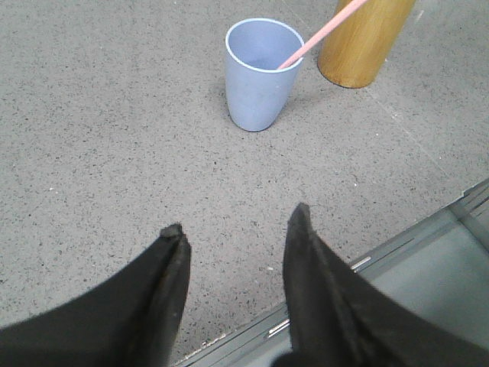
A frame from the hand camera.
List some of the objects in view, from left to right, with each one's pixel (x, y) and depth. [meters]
- light blue cup: [257, 92]; 0.369 m
- pink straw: [299, 52]; 0.355 m
- brown cylinder: [353, 55]; 0.455 m

